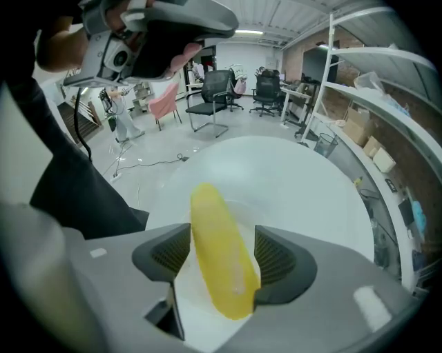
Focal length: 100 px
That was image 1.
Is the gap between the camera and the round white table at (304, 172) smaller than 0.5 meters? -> Yes
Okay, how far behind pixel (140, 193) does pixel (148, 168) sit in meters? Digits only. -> 0.230
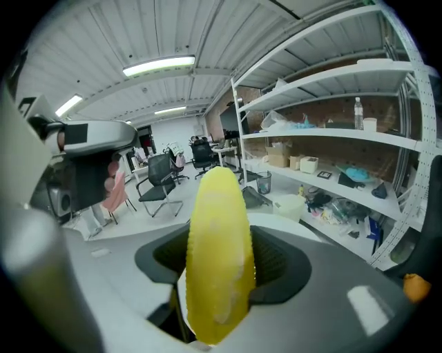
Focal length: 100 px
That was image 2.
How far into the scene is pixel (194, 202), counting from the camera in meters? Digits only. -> 1.814
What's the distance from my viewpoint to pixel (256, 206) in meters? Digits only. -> 1.422
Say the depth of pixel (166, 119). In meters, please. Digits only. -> 4.275
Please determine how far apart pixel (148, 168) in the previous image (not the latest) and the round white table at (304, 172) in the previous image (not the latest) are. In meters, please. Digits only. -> 1.493
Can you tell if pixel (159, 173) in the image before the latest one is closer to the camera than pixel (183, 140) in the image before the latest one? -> Yes
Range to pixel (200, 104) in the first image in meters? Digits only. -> 1.435
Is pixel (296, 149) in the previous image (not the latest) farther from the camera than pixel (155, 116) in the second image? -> No
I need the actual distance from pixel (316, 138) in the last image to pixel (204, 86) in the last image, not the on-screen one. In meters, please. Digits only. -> 3.320
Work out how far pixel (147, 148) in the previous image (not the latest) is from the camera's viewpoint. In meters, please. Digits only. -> 1.455
